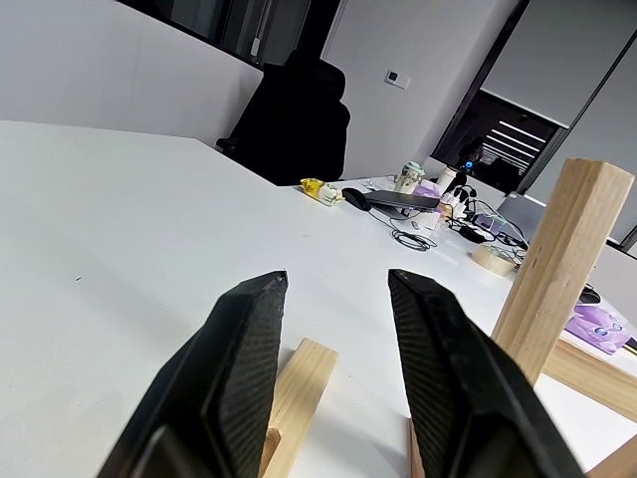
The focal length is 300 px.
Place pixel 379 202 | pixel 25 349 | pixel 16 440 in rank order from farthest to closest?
pixel 379 202, pixel 25 349, pixel 16 440

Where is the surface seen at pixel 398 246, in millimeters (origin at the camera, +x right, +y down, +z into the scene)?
(156, -28, 680)

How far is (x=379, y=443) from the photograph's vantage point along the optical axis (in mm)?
221

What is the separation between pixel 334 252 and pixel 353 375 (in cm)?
25.3

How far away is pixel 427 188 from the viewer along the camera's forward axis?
4.525 ft

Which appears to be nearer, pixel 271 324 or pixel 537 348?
pixel 271 324

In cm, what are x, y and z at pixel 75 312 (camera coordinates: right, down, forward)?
(-17.8, 3.7, 21.1)

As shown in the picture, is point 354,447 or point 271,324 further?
point 354,447

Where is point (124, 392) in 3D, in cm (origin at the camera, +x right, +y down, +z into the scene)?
(-12.2, 8.0, 18.1)

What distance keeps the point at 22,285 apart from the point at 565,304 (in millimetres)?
346

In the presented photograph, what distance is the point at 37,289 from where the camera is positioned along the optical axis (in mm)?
213

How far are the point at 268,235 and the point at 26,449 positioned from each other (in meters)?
0.331

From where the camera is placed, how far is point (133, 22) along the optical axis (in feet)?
3.151

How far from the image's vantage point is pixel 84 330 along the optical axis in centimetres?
20.3

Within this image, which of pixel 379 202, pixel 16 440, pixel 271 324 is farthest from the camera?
pixel 379 202

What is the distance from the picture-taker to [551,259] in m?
0.160

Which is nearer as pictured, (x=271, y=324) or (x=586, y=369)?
(x=271, y=324)

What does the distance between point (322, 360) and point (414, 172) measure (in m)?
1.014

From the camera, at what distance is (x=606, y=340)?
2.098ft

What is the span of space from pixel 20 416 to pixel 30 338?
0.054 meters

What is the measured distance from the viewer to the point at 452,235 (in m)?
1.039

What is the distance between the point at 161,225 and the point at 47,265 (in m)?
0.125

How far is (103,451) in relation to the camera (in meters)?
0.152
